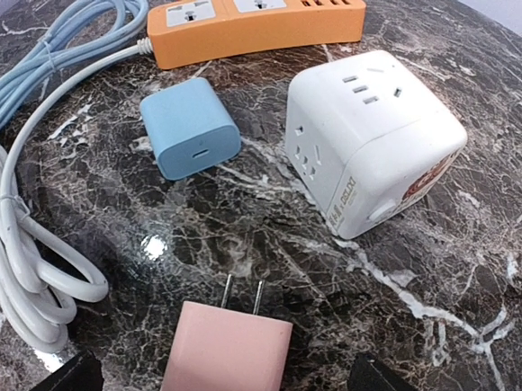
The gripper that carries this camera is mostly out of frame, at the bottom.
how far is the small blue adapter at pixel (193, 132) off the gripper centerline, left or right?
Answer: Left 0.6 inches.
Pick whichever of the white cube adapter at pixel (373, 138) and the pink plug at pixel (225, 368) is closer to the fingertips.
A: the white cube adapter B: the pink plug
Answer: B: the pink plug
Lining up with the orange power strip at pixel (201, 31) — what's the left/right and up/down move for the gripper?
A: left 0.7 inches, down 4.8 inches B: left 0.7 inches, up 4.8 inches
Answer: B: left 0.7 inches, up 4.8 inches
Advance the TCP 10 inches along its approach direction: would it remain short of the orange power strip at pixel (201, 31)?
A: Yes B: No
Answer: B: No
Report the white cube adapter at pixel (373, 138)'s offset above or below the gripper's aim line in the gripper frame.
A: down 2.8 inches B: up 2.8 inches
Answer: B: up 2.8 inches
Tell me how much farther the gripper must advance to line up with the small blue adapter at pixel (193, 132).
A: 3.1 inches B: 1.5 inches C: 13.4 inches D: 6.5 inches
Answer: A: 3.1 inches
